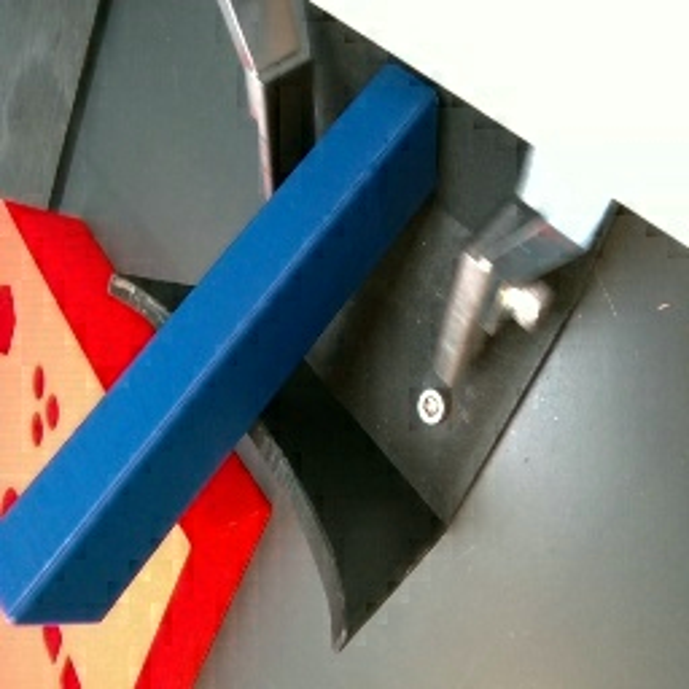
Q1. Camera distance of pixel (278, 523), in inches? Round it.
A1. About 8 in.

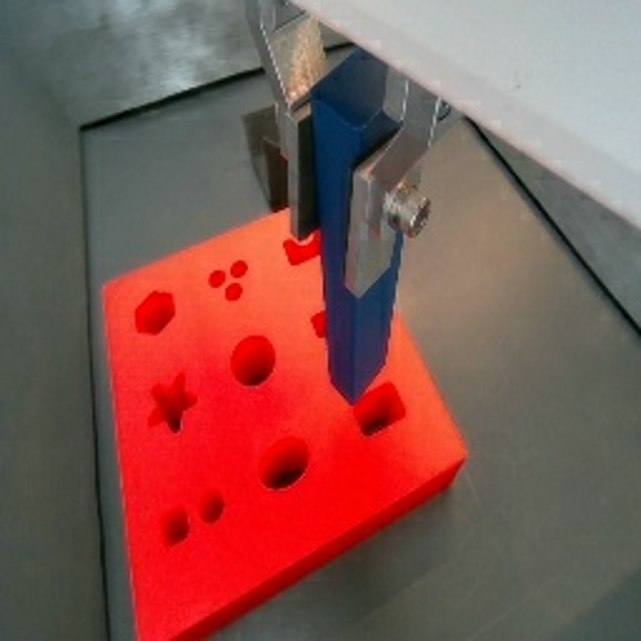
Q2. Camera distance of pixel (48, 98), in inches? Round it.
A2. About 20 in.

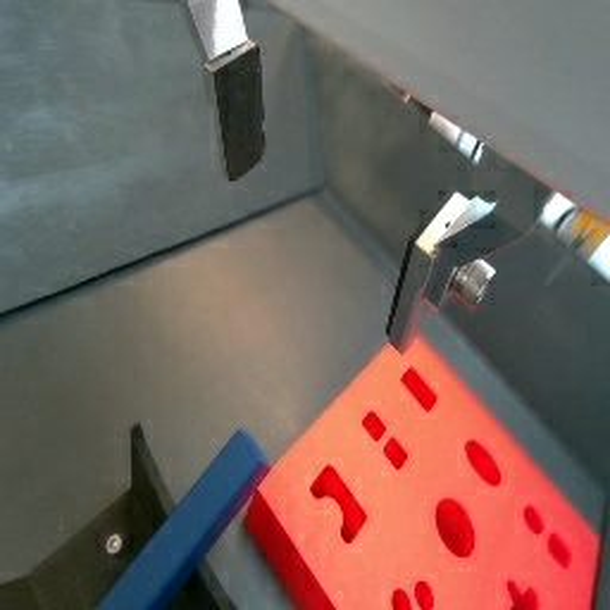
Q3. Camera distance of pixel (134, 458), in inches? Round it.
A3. About 10 in.

